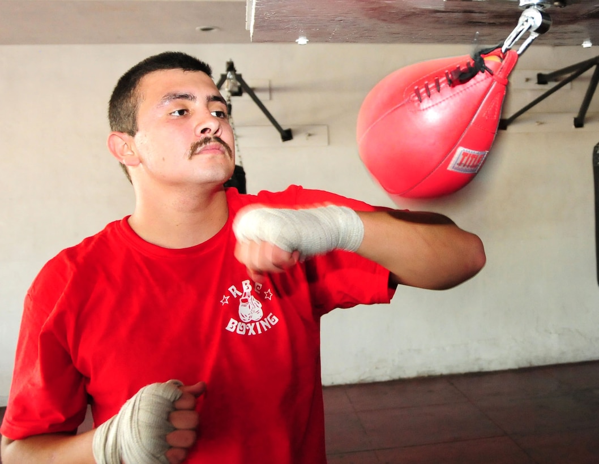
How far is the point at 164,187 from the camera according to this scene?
1089 mm

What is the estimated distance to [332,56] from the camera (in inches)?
124

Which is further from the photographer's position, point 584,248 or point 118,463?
point 584,248

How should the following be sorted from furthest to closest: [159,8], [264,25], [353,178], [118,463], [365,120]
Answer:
[353,178] > [159,8] > [365,120] > [264,25] > [118,463]

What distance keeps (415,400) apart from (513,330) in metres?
0.93

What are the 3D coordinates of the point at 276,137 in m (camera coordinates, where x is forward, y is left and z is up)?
(3.12, 0.15, 0.60)

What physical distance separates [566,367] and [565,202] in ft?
3.73

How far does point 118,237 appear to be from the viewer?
1092 millimetres

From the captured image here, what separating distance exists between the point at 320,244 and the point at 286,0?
0.46 m

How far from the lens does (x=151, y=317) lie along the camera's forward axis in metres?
0.98

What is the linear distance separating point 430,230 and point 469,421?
2.14 metres

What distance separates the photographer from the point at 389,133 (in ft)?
3.95

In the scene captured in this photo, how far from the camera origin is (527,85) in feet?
10.8

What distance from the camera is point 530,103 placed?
3.06 meters

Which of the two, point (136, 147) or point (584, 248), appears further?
point (584, 248)

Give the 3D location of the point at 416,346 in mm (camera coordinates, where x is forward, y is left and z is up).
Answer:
(3314, -796, -773)

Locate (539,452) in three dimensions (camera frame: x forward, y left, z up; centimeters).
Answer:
(238, -116, -107)

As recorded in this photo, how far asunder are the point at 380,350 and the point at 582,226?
1662mm

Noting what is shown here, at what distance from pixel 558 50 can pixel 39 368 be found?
11.9 feet

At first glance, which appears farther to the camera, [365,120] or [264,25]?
[365,120]

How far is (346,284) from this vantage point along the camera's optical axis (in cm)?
110

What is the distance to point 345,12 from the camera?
0.98 metres

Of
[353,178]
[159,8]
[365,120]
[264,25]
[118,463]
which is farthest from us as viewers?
[353,178]
